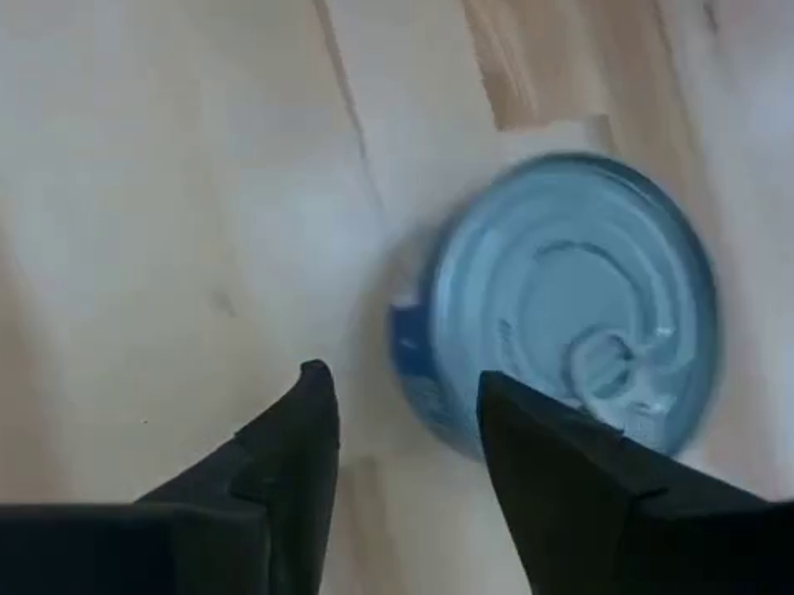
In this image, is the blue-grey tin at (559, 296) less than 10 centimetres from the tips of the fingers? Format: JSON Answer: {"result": true}
